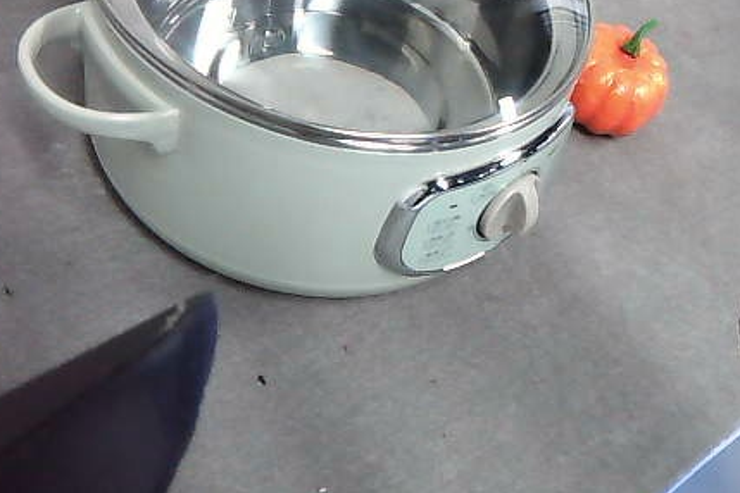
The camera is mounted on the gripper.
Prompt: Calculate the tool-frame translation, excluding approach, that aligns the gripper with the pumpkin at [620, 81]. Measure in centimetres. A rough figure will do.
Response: 9 right; 6 down

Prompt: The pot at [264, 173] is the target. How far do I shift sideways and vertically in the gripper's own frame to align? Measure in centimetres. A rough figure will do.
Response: 9 left; 5 down

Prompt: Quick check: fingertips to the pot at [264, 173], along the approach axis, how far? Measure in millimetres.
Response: 183

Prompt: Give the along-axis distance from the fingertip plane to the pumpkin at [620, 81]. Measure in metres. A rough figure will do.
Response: 0.39

